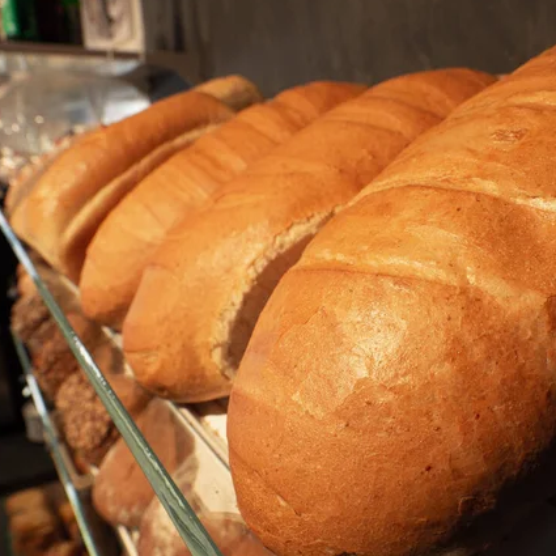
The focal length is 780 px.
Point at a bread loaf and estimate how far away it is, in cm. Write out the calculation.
Position in the image: (267, 232)
Edge pixels: (134, 370), (445, 69)
Size in pixels = sqrt((445 - 134)**2 + (370 - 69)**2) = 433 px
Actual size ~ 22.0 cm
Distance = focal length * actual size / size in pixels = 780 * 22.0 / 433 = 39.6 cm
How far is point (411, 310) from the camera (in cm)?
27.1
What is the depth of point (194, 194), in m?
0.467
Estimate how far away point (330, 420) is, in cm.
27.2
